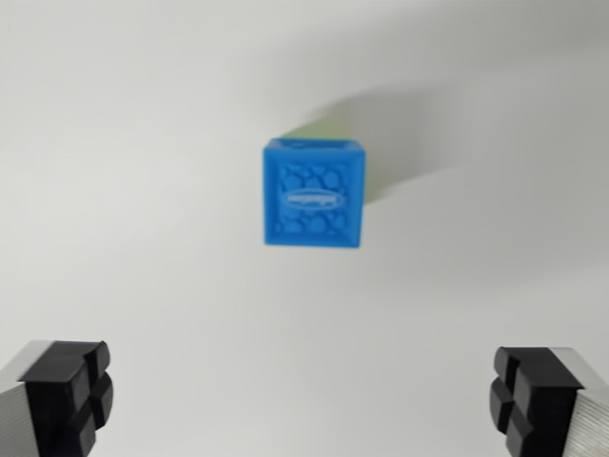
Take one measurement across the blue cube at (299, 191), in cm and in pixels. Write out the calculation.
True size ≈ 5.2 cm
Endpoints: (264, 190), (362, 194)
Size in the image = √((362 - 264)² + (194 - 190)²) = 98 px
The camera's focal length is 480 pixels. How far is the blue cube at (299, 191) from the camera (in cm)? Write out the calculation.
Depth = focal length × true size / size in the image = 480 × 5.2 / 98 = 25.5 cm
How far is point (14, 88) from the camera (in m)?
0.342
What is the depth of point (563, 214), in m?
0.365
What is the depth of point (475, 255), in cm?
37.5
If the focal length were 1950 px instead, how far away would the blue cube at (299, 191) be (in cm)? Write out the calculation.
Depth = focal length × true size / size in the image = 1950 × 5.2 / 98 = 103.5 cm
